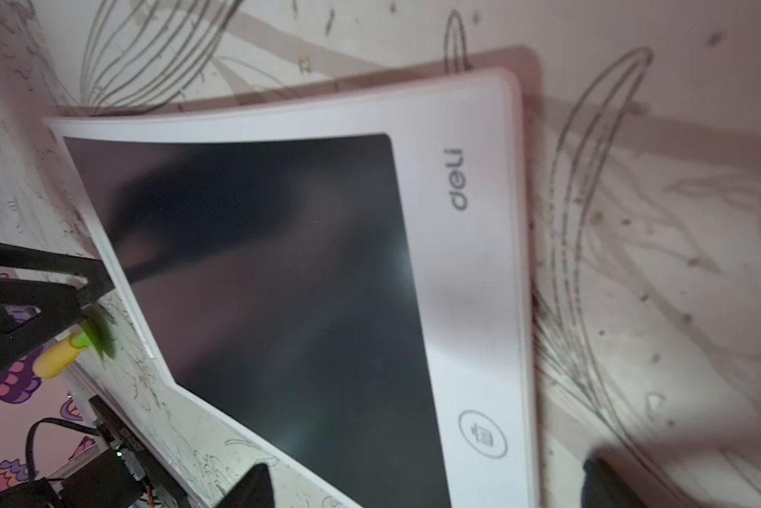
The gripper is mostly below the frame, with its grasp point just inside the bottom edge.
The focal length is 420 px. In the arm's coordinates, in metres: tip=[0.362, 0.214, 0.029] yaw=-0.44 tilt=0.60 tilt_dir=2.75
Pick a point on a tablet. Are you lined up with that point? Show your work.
Tablet: at (291, 303)
Going straight down, the gripper lands at: (475, 424)
Gap right in the picture ≈ -0.071 m
Gap up in the picture ≈ 0.007 m
Picture right, in the arm's axes = (cos(yaw), sin(yaw)) = (cos(-0.44), sin(-0.44)) = (0.905, -0.426)
Picture up, in the arm's axes = (-sin(yaw), cos(yaw)) = (0.426, 0.905)
Move = gap right * picture right + gap up * picture up = -0.071 * (0.905, -0.426) + 0.007 * (0.426, 0.905) = (-0.061, 0.037) m
New position = tip + move = (0.362, 0.214) + (-0.061, 0.037) = (0.301, 0.251) m
Length of the move = sqrt((-0.061)^2 + 0.037^2) = 0.071 m
Lined up (within 0.02 m)? 0.071 >= 0.02, so no
